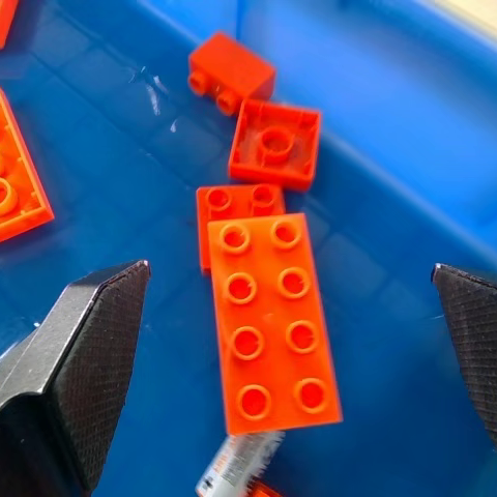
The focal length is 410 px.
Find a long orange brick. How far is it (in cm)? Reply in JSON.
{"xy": [269, 321], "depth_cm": 11.8}
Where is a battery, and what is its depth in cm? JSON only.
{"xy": [238, 464], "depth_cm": 11.7}
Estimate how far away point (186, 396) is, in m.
0.134
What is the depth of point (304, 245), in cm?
12.7
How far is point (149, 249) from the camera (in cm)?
15.4
